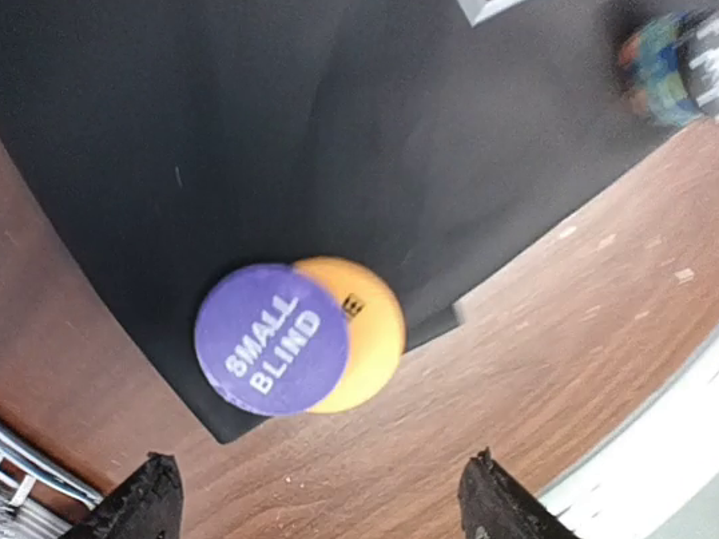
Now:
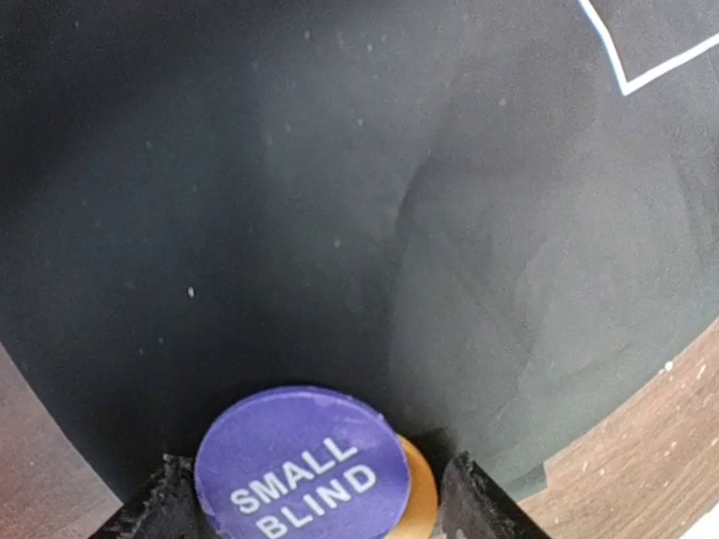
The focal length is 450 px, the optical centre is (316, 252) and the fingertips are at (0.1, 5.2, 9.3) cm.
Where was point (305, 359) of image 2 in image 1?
[262, 234]
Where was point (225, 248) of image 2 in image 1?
[199, 149]
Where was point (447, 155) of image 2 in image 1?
[342, 65]
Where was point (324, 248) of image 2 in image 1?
[264, 142]
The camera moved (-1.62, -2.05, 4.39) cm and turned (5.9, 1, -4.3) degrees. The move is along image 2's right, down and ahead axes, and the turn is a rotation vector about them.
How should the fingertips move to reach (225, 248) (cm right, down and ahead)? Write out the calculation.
Same point in image 1: (199, 149)
Lens distortion: too large to triangulate
Depth by eye ≈ 8.1 cm
Right of the camera = (x - centre x) * depth / focal length = (225 - 316) * 8.1 / 450 = -1.6 cm
Down from the camera = (y - centre y) * depth / focal length = (248 - 252) * 8.1 / 450 = -0.1 cm
Offset = (right, down, depth) - fingertips = (-1.6, -0.1, 8.1) - (0.1, 5.2, 9.3) = (-1.7, -5.3, -1.2) cm
Would closing now pinch that exact spot? no
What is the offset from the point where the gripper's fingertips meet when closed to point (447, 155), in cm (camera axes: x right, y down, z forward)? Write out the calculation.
Same point in image 1: (342, 65)
Lens distortion: small
Without the rotation = (342, 65) rotated by (-5.9, -1, 4.3) degrees = (345, 119)
Disparity in x = 345 - 447 = -102 px
Pixels from centre = 345 - 316 = 29 px
Depth = (focal length * move right - pixels from centre * move ahead) / disparity = (450 * (-1.62) - 29 * 4.39) / (-102) = (-729 - 127.31) / (-102) = -856.31 / (-102) = 8.4 cm
Right of the camera ≈ 2.6 cm
Down from the camera ≈ -1.9 cm
Offset = (right, down, depth) - fingertips = (2.6, -1.9, 8.4) - (0.1, 5.2, 9.3) = (2.5, -7.1, -0.9) cm
Would closing now pinch that exact spot? no
